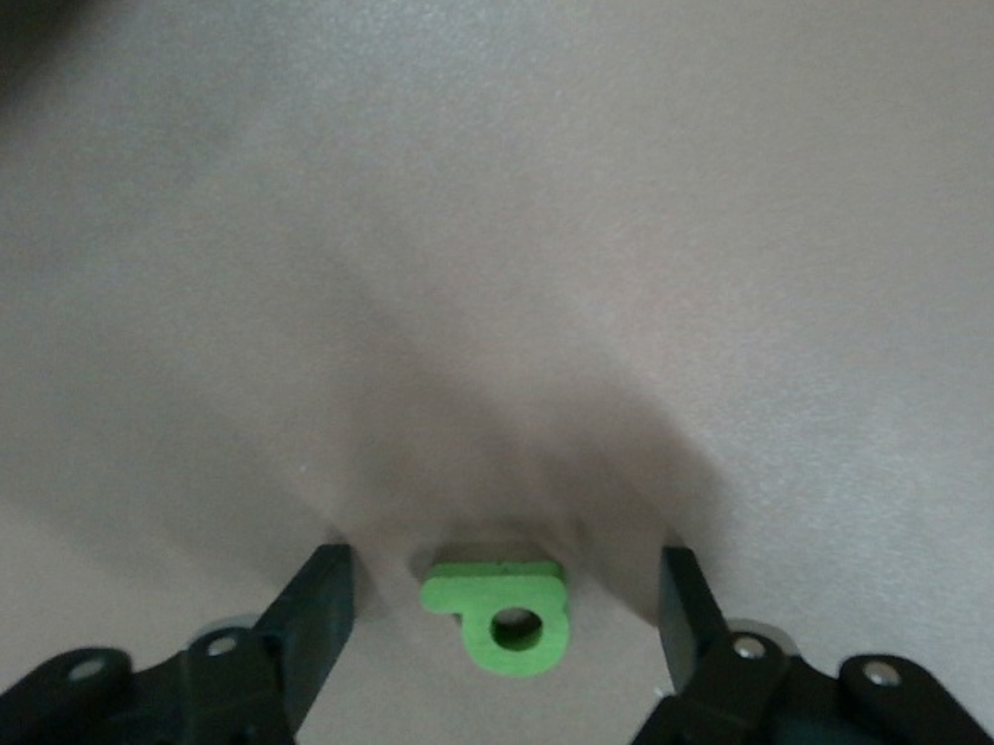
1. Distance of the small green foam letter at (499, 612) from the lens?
~15 cm
